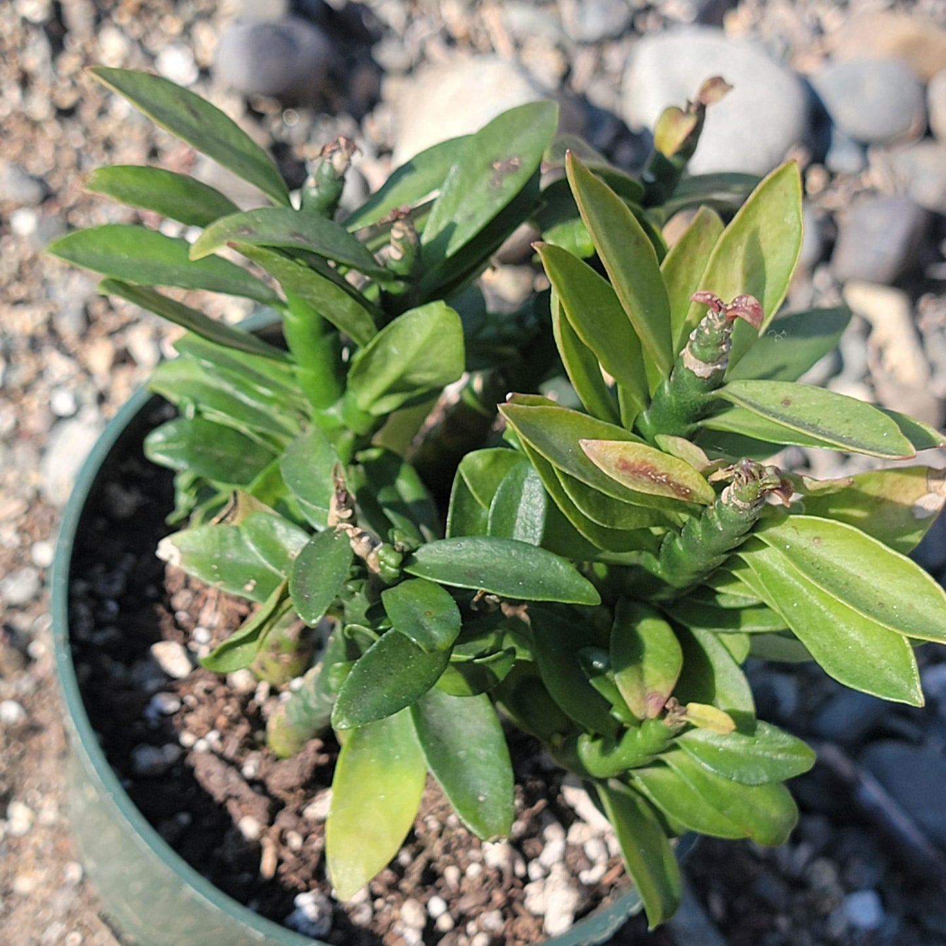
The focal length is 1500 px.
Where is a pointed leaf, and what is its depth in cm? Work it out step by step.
Position in the image: (155, 261)
Edge pixels: (53, 240), (278, 297)
Apparent span = √((278 - 53)² + (297 - 240)²) = 232 px
Real span ≈ 4.5 cm
Distance from the camera = focal length · real span / apparent span = 1500 · 4.5 / 232 = 29.1 cm
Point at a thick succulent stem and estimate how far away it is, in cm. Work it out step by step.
Position in the image: (697, 368)
Edge pixels: (652, 442), (741, 296)
Apparent span = √((741 - 652)² + (442 - 296)²) = 171 px
Real span ≈ 3.0 cm
Distance from the camera = focal length · real span / apparent span = 1500 · 3.0 / 171 = 26.3 cm
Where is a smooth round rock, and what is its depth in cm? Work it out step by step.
Position in the image: (463, 101)
Edge pixels: (395, 114), (577, 109)
Apparent span = √((577 - 395)² + (114 - 109)²) = 182 px
Real span ≈ 5.6 cm
Distance from the camera = focal length · real span / apparent span = 1500 · 5.6 / 182 = 46.2 cm
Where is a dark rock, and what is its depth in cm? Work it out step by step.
Position in the image: (879, 239)
Edge pixels: (835, 277), (918, 205)
Apparent span = √((918 - 835)² + (277 - 205)²) = 110 px
Real span ≈ 3.6 cm
Distance from the camera = focal length · real span / apparent span = 1500 · 3.6 / 110 = 49.1 cm
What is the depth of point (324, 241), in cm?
27.0
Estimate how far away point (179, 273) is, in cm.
29.2
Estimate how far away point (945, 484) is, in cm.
27.8
